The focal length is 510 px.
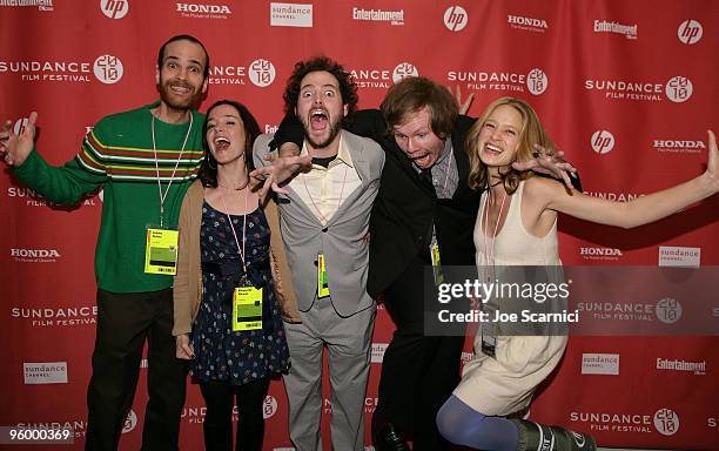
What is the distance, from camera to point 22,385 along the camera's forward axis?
123 inches

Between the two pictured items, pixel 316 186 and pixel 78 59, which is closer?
pixel 316 186

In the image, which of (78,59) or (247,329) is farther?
(78,59)

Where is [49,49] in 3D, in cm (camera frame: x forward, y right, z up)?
(298, -181, 102)

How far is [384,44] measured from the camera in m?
3.12

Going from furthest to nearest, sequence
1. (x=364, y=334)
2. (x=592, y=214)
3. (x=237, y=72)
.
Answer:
(x=237, y=72)
(x=364, y=334)
(x=592, y=214)

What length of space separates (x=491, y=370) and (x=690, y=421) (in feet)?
6.62

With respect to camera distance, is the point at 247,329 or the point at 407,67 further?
the point at 407,67

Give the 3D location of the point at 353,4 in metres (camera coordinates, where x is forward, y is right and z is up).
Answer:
(3.08, -0.04, 1.34)

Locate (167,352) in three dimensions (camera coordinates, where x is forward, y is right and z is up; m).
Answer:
(2.67, -1.01, -0.67)

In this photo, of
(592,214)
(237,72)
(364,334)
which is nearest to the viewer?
(592,214)

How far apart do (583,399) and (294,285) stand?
2192 mm

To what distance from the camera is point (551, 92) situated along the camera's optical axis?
10.6 feet

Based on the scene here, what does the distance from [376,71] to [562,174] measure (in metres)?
1.46

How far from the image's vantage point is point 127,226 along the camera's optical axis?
2.55 m

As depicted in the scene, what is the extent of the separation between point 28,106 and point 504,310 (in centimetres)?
289

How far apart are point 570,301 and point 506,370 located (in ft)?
4.20

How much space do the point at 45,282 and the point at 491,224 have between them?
2.63 m

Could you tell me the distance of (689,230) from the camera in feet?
10.8

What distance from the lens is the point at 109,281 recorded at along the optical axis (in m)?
2.59

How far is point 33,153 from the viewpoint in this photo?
8.39ft

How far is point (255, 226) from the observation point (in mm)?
2396

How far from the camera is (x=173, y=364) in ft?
8.86
